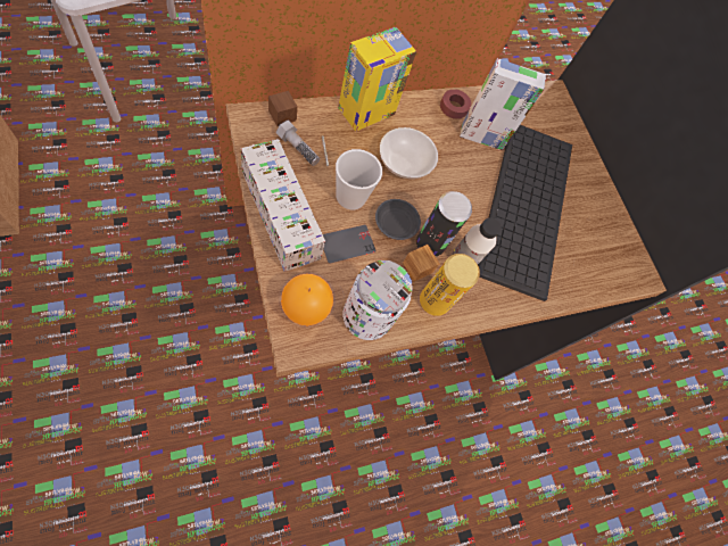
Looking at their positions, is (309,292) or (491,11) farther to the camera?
(491,11)

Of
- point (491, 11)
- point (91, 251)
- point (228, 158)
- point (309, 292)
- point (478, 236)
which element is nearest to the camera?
point (309, 292)

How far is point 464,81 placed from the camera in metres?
1.41

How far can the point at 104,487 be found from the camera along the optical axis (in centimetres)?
131.7

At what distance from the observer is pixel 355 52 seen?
32.42 inches

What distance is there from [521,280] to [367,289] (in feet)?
1.07

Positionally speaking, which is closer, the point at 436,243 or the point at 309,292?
the point at 309,292

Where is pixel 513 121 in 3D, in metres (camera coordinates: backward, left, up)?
(-0.920, -0.273, 0.277)

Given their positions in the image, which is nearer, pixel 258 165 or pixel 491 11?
pixel 258 165

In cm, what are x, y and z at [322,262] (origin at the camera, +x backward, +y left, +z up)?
(-82.9, 6.8, 1.8)

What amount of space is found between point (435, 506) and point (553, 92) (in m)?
1.14

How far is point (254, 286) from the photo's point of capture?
63.32 inches

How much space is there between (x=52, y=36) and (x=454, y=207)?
6.061 feet

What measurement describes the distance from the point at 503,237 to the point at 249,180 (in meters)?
0.45

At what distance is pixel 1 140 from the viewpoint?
1523 millimetres

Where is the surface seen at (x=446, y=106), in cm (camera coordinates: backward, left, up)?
(-98.8, -16.2, 32.7)

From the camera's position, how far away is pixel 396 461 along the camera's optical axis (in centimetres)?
147.4

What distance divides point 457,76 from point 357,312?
0.94 m

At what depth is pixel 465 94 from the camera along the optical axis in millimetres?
1010

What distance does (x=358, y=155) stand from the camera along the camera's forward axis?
835 millimetres

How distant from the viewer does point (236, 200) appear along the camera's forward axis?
1680 mm

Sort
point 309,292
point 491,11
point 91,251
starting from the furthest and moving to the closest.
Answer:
point 91,251
point 491,11
point 309,292

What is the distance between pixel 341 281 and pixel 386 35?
41.7 centimetres
